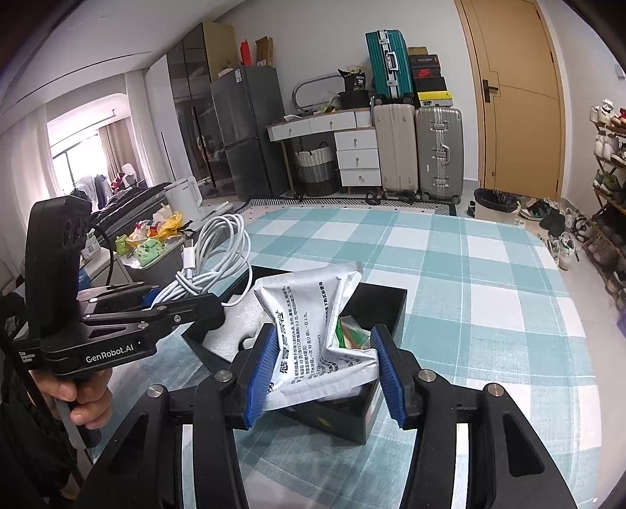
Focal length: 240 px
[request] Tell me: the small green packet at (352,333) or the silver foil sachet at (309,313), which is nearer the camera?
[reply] The silver foil sachet
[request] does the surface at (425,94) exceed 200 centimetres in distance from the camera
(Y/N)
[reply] N
